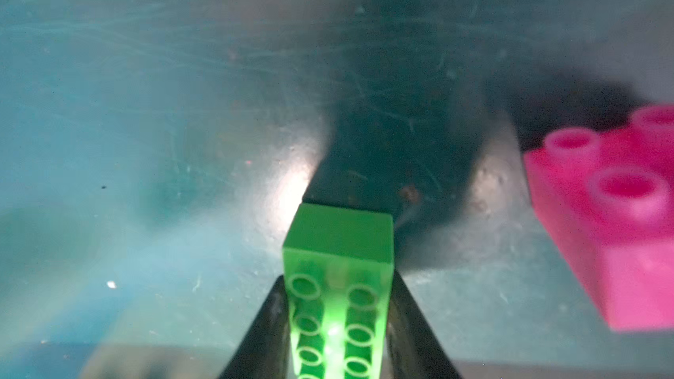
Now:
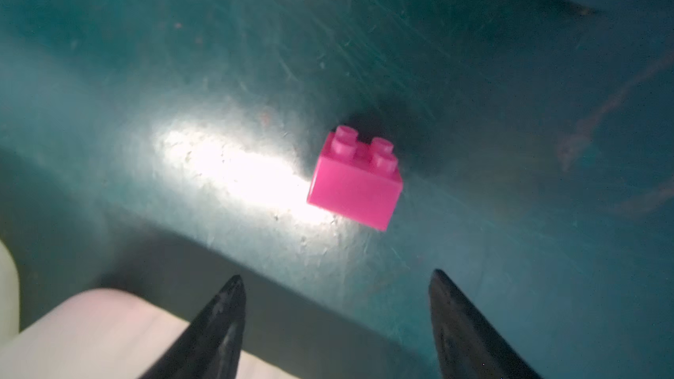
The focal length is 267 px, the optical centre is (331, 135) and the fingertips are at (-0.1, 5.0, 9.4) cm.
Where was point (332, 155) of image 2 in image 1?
[624, 232]
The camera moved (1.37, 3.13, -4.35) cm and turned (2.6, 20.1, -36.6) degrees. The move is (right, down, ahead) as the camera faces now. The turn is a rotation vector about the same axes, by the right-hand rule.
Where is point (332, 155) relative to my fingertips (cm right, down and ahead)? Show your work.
Same point in image 1: (624, 232)
Lens distortion: small
Corrected for the turn = (624, 232) rotated by (-2.6, -20.1, 36.6) degrees = (391, 326)
Disparity in y = 326 − 155 = 171 px
Pixels from centre = 326 − 135 = 191 px
Depth = (focal length × move down − pixels from centre × move ahead) ÷ disparity = (267 × 3.13 − 191 × (-4.35)) ÷ 171 = (835.71 − (-830.85)) ÷ 171 = 1666.56 ÷ 171 = 9.7 cm
Right of the camera = (x − centre x) × depth ÷ focal length = (332 − 331) × 9.7 ÷ 267 = 0.0 cm
Down from the camera = (y − centre y) × depth ÷ focal length = (155 − 135) × 9.7 ÷ 267 = 0.7 cm
Offset = (right, down, depth) − fingertips = (0.0, 0.7, 9.7) − (-0.1, 5.0, 9.4) = (0.1, -4.3, 0.3) cm
If I closed now, would that point be between the fingertips? no
